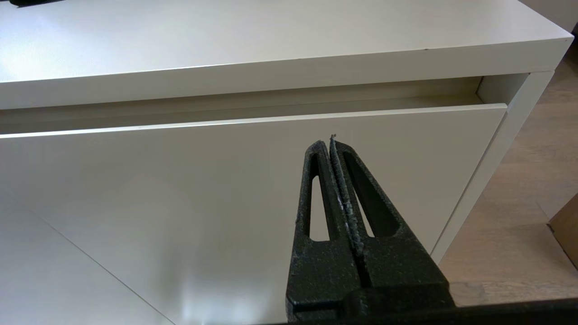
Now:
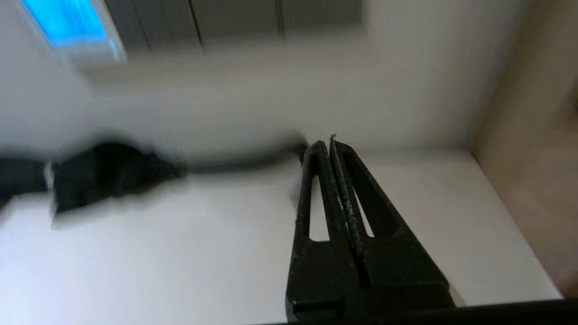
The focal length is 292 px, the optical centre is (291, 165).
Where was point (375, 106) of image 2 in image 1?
out of view
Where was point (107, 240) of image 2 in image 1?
out of view
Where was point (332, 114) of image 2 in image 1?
out of view
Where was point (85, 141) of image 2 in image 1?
out of view
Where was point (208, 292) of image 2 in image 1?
out of view
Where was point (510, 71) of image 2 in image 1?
out of view
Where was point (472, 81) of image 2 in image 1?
out of view
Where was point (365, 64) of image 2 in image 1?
out of view
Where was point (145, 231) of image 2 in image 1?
out of view
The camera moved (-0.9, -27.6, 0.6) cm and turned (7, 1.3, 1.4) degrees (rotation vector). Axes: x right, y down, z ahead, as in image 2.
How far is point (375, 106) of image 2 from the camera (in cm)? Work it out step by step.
In image 1: out of view, so can't triangulate
Depth ~ 37.2 cm
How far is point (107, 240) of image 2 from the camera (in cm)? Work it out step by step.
In image 1: out of view, so can't triangulate
Depth ~ 35.4 cm
